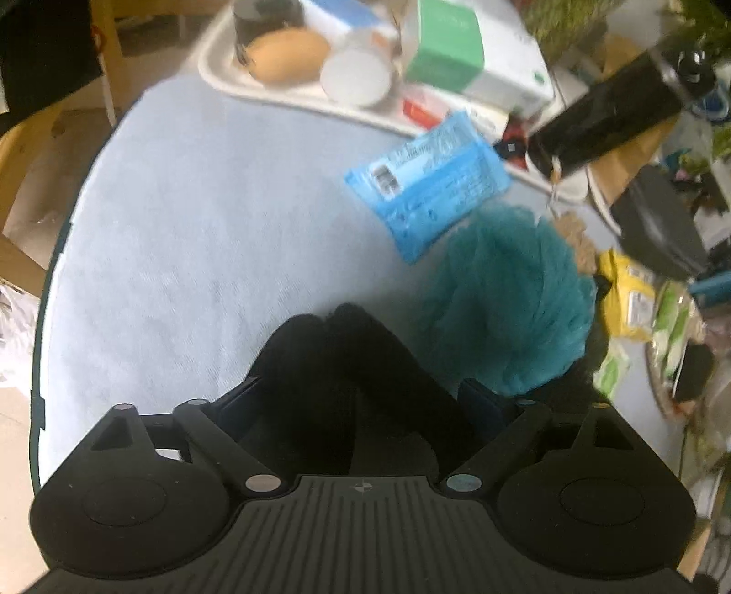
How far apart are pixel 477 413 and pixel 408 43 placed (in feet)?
0.887

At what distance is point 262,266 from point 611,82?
34.0 cm

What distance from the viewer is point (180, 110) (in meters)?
0.208

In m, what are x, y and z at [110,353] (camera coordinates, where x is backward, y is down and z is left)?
(-0.170, 0.032, 0.159)

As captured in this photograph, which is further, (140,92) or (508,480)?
(140,92)

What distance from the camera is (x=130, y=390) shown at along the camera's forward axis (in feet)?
0.556

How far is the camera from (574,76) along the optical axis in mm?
426

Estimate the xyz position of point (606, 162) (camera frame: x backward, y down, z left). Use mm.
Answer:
(-313, -176, -305)

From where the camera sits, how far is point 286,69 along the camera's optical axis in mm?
209

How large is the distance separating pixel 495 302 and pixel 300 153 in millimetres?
170

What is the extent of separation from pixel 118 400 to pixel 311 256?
0.525 feet

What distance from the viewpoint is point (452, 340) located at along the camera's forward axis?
0.641ft

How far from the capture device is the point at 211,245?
0.201 m

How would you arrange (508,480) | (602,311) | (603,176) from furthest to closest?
1. (603,176)
2. (602,311)
3. (508,480)

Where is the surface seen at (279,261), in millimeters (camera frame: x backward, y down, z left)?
(-213, -28, 53)

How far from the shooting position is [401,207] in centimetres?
23.7

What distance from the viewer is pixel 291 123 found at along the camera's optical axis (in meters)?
0.230

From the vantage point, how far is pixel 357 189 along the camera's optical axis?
0.763ft

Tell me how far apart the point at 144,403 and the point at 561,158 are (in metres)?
0.422

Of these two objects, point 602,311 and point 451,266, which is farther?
point 602,311

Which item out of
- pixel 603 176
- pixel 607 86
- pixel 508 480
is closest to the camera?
pixel 508 480

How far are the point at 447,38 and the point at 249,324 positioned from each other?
0.850 feet

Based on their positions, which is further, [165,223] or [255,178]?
[255,178]
